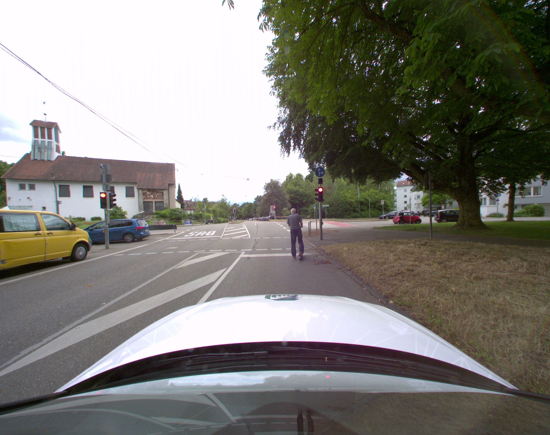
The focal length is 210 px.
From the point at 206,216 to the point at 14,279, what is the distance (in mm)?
47310

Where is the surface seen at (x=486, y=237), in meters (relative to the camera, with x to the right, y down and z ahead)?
(9.12, 0.92, 9.03)

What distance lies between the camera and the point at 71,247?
763 cm

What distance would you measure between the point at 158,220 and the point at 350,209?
35825mm

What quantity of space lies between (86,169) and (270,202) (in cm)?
3834

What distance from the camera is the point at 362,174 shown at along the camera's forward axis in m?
17.3

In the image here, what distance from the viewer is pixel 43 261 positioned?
263 inches

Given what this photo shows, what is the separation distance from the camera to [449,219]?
23.7 metres

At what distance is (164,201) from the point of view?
4270cm

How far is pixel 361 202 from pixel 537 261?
1619 inches

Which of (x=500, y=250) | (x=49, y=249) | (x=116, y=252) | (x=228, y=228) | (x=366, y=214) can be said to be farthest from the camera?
(x=366, y=214)

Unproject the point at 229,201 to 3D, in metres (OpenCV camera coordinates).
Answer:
(-14.89, -4.26, 61.65)

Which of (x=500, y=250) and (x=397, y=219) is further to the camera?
(x=397, y=219)

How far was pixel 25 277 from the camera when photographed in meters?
5.84

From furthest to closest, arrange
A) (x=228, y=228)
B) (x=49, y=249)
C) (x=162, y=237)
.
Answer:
(x=228, y=228) > (x=162, y=237) > (x=49, y=249)

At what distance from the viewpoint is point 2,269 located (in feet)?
18.4

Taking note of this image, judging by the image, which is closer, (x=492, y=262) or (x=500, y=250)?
(x=492, y=262)

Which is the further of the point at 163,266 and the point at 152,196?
the point at 152,196

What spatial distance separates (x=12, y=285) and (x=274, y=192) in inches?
1863

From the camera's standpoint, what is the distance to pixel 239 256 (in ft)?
25.6

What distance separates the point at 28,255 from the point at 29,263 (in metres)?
0.26

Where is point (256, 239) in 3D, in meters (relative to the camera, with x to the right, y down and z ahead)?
(-1.47, 1.48, 13.65)

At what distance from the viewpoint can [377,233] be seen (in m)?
13.9
